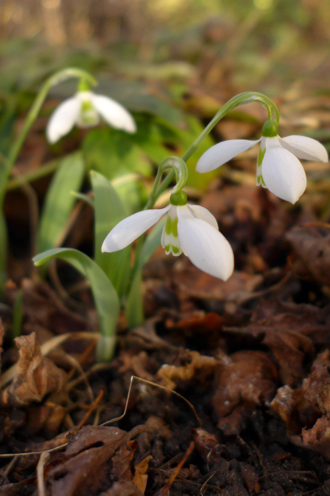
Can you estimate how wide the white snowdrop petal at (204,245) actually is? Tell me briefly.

Best guess: 10 millimeters.

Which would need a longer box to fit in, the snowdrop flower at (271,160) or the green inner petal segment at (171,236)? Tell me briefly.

The snowdrop flower is the bigger object.

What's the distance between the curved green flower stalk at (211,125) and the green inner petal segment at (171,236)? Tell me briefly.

Around 31 millimeters, point to point.

